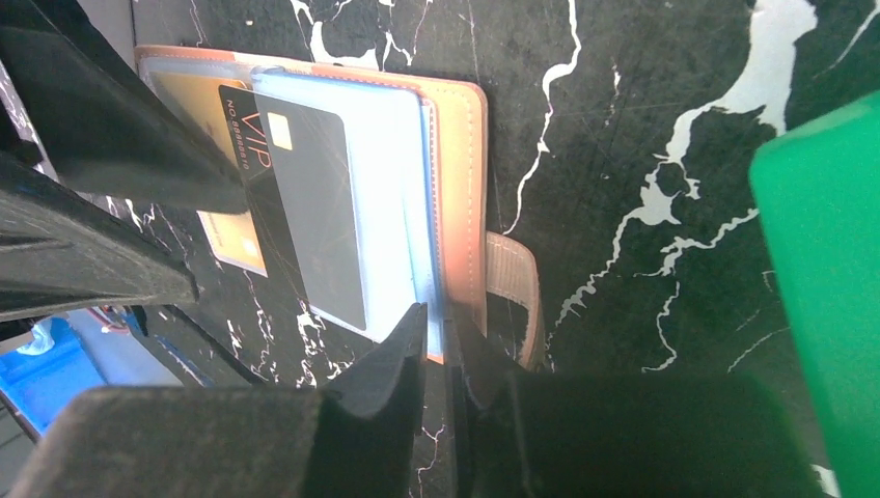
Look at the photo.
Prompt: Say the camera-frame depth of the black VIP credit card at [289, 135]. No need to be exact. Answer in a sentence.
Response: The camera is 6 inches from the black VIP credit card at [289, 135].

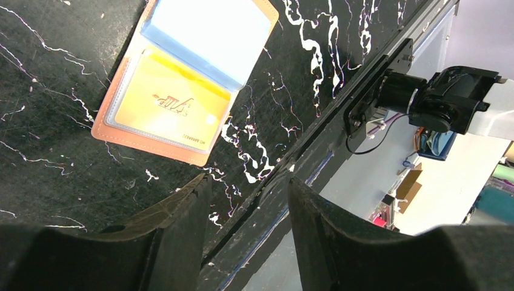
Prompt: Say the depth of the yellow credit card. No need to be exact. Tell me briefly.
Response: The camera is 8 inches from the yellow credit card.

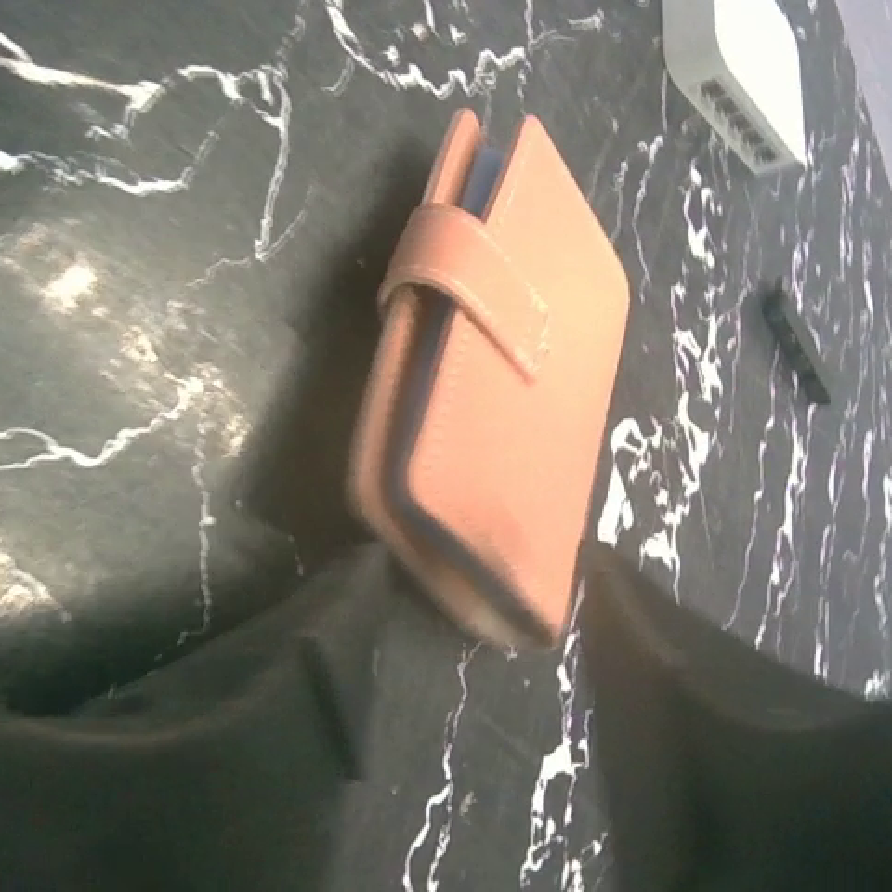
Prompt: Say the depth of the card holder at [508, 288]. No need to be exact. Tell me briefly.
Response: The camera is 7 inches from the card holder.

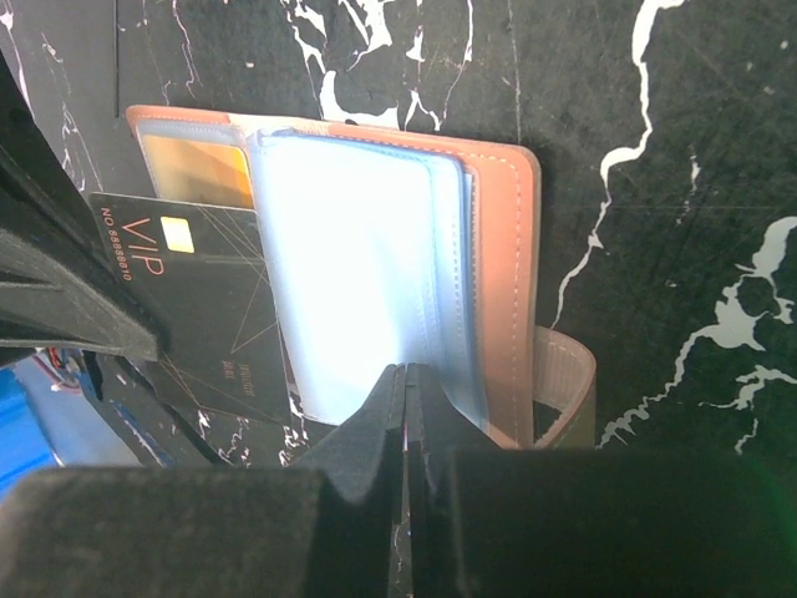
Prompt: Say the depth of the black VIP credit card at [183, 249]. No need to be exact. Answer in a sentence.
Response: The camera is 6 inches from the black VIP credit card.

